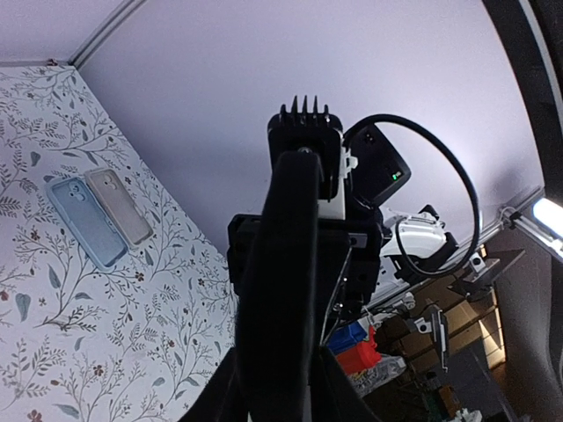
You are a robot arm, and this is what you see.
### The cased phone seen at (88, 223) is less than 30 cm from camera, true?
No.

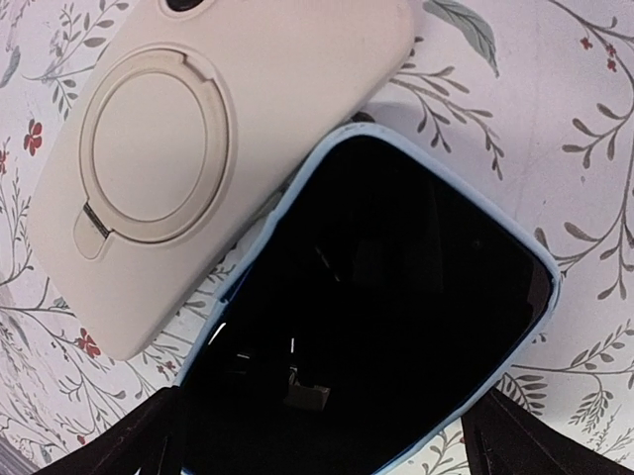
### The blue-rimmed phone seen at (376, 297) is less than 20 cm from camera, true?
Yes.

